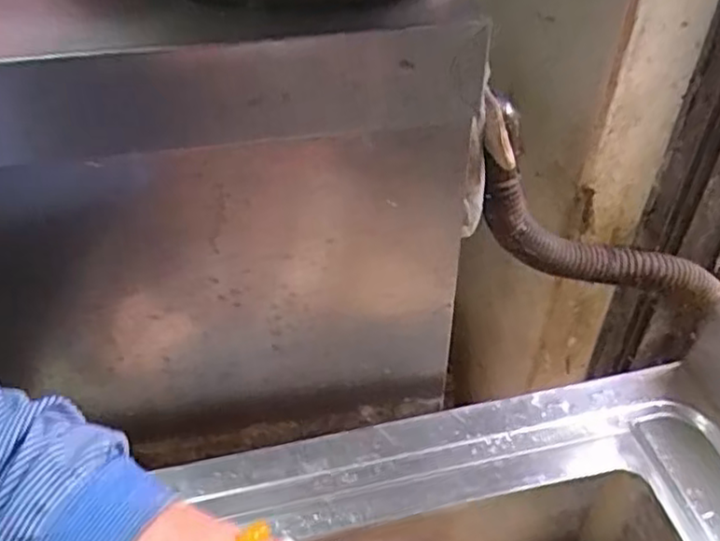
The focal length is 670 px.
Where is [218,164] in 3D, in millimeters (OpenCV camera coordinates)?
(-80, -60, 377)

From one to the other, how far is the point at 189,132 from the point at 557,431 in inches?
14.88

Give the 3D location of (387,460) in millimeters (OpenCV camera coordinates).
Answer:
(22, 150, 534)

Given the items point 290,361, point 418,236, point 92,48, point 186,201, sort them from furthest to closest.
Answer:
point 290,361
point 418,236
point 186,201
point 92,48

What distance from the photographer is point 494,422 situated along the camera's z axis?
0.554 metres

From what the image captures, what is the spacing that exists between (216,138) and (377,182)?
10.0cm

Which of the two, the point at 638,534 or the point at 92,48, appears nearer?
the point at 92,48

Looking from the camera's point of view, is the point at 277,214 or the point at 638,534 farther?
the point at 638,534

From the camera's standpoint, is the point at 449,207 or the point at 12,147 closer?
the point at 12,147

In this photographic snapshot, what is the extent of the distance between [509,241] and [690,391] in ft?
0.660

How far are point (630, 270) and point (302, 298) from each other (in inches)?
12.38

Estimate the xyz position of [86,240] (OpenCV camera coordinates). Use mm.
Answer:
(-169, -19, 413)

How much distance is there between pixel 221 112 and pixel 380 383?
28.7 cm

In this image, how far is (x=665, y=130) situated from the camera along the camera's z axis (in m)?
0.557

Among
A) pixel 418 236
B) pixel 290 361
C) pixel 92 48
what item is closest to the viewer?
pixel 92 48

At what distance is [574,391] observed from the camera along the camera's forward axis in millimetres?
573

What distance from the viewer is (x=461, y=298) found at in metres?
0.877

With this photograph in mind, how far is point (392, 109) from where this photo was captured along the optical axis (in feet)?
1.203

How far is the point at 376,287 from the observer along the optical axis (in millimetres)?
477

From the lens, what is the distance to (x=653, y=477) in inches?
20.66

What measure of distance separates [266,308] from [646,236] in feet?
1.247

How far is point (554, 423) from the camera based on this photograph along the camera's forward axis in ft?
1.819

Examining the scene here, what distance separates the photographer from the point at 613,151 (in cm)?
55.2
